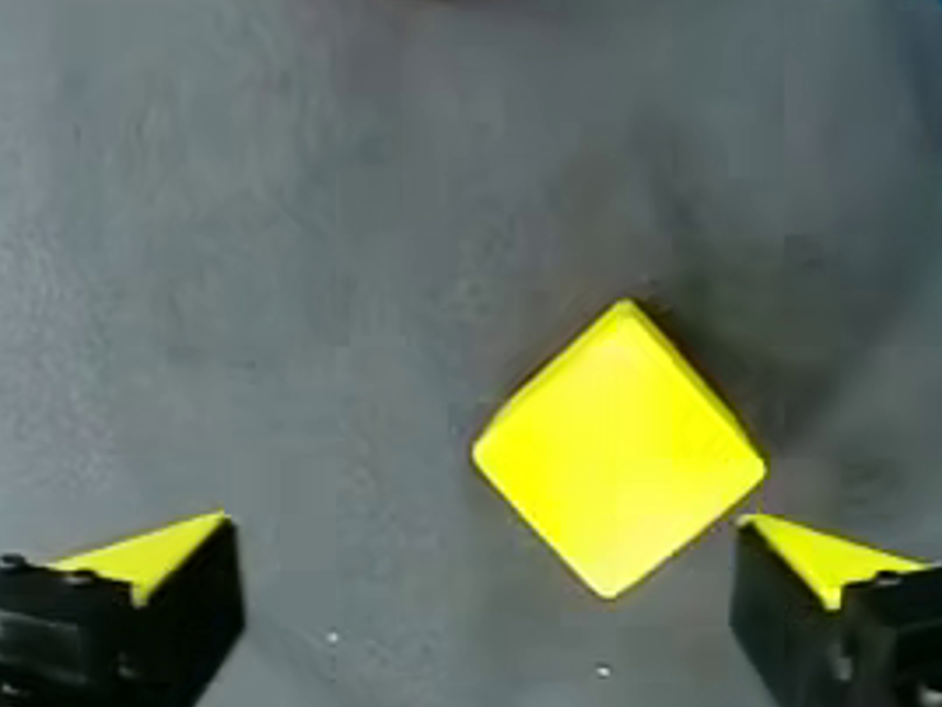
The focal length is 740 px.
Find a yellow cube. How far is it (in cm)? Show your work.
Location: (618, 456)
Opposite edges: (534, 527), (701, 382)
Span in pixels = sqrt((701 - 534)^2 + (527 - 382)^2) = 221 px
Physical span: about 3.0 cm
Depth = focal length * physical span / span in pixels = 740 * 3.0 / 221 = 10.0 cm
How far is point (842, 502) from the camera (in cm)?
12.1
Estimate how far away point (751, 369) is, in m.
0.123
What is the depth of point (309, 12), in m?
0.133
